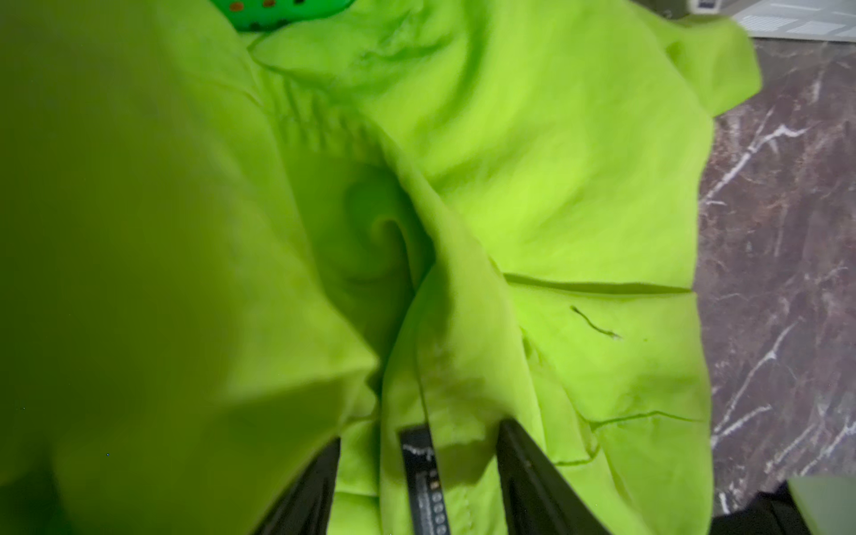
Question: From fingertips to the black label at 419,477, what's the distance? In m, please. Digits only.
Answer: 0.011

